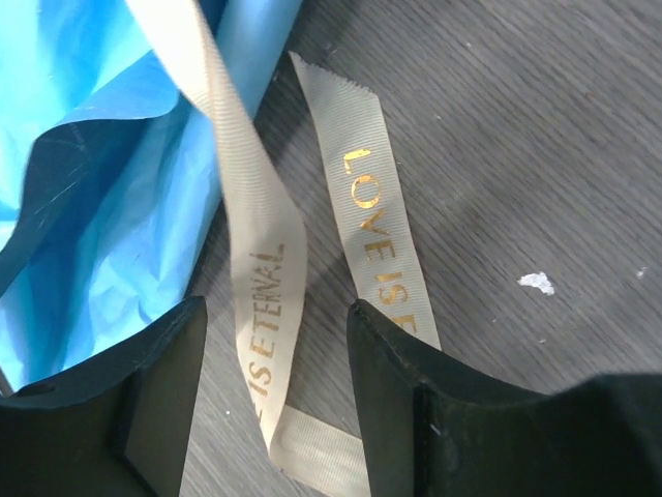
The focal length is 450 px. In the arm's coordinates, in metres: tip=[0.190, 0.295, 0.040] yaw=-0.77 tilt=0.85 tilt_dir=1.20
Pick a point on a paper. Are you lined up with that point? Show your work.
Paper: pixel (46, 155)
Spot straight below the gripper: (305, 291)
Gap right in the picture ~ -0.049 m
Gap up in the picture ~ 0.047 m
Picture right, in the arm's axes = (cos(yaw), sin(yaw)) = (cos(-0.77), sin(-0.77)) = (0.718, -0.696)
Picture up, in the arm's axes = (-sin(yaw), cos(yaw)) = (0.696, 0.718)
Move = gap right * picture right + gap up * picture up = -0.049 * (0.718, -0.696) + 0.047 * (0.696, 0.718) = (-0.002, 0.068) m
Goal = tip + move = (0.190, 0.295) + (-0.002, 0.068) = (0.188, 0.363) m
Distance to move = sqrt((-0.002)**2 + 0.068**2) = 0.068 m
Lined up (within 0.02 m)? 0.068 >= 0.02, so no
